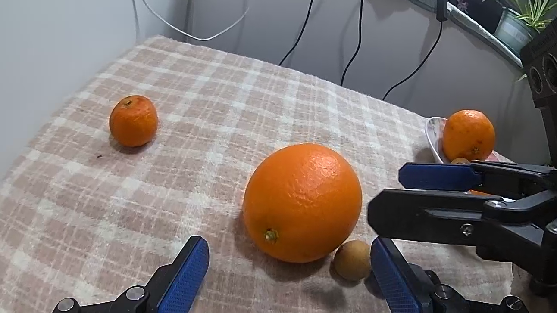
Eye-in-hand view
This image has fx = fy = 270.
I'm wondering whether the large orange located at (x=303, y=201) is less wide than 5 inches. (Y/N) Y
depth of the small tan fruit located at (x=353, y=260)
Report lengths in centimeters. 14.3 centimeters
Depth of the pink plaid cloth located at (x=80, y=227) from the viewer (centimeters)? 11.6 centimeters
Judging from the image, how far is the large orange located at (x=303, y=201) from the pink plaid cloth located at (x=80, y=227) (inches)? 5.1 inches
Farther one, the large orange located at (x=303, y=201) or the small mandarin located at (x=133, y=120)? the small mandarin
